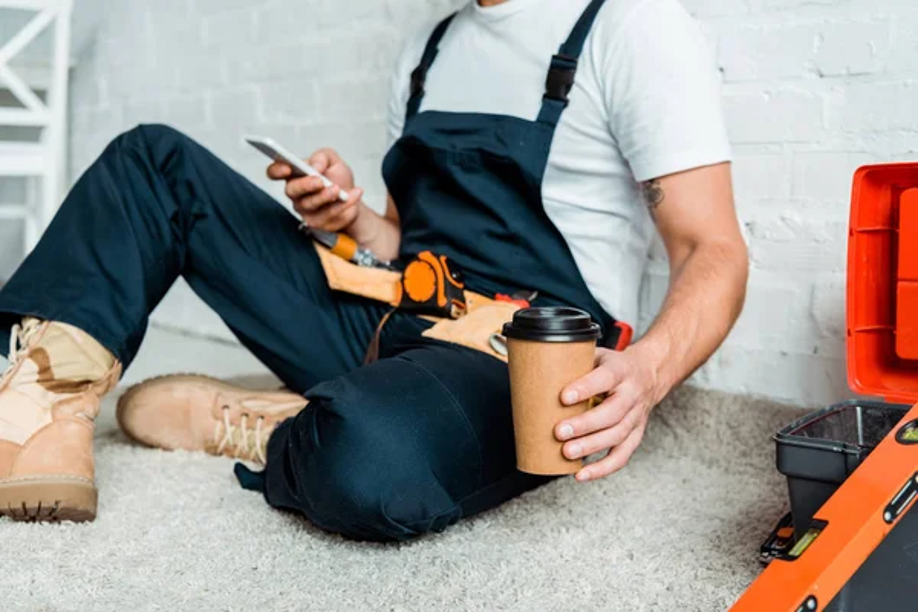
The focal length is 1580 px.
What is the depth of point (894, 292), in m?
1.606
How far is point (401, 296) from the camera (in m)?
1.870
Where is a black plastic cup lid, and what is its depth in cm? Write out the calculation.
Position in the image: (553, 325)
Endpoints: (505, 325), (598, 326)
Apparent span = sqrt((598 - 505)^2 + (326 - 325)^2) = 93 px
Real span ≈ 8.3 cm
Depth = focal length * real span / apparent span = 1580 * 8.3 / 93 = 141.0 cm
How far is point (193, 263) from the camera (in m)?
1.924
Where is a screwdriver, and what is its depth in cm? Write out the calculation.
Position in the image: (346, 248)
Endpoints: (300, 225), (392, 268)
Apparent span = sqrt((392 - 300)^2 + (268 - 225)^2) = 102 px
Real span ≈ 12.4 cm
Depth = focal length * real span / apparent span = 1580 * 12.4 / 102 = 192.1 cm
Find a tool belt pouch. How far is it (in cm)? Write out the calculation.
Position in the image: (444, 328)
Endpoints: (322, 265), (499, 334)
Apparent span = sqrt((499 - 322)^2 + (334 - 265)^2) = 190 px
Real span ≈ 21.3 cm
Depth = focal length * real span / apparent span = 1580 * 21.3 / 190 = 177.1 cm
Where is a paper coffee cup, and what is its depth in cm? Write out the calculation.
Position in the image: (545, 380)
Endpoints: (537, 473), (554, 308)
Apparent span = sqrt((554 - 537)^2 + (473 - 308)^2) = 166 px
Real span ≈ 14.8 cm
Depth = focal length * real span / apparent span = 1580 * 14.8 / 166 = 140.9 cm
